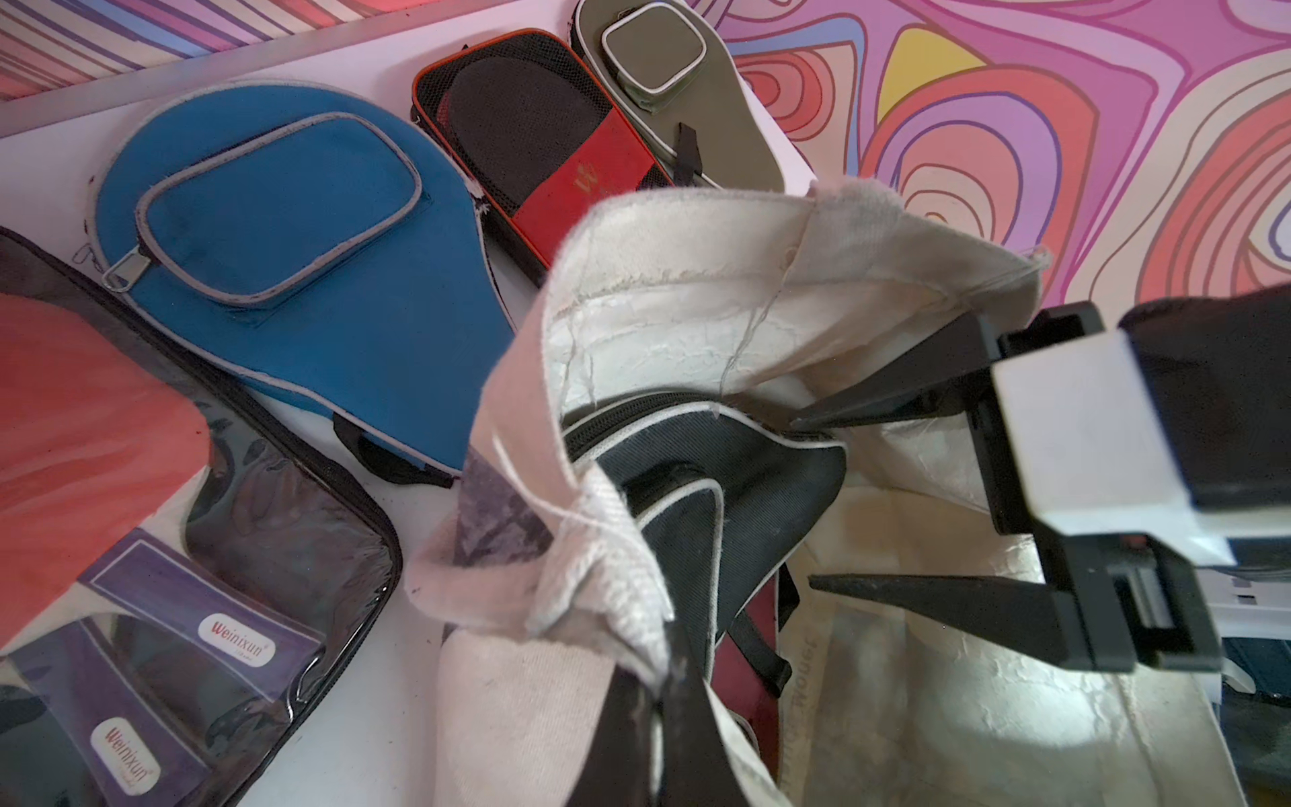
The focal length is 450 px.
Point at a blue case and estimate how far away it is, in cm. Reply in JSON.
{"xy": [284, 214], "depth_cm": 27.8}
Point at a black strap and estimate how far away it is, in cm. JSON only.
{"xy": [374, 458], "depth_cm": 28.8}
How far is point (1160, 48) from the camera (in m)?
0.41
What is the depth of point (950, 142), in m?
0.55
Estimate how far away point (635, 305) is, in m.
0.15
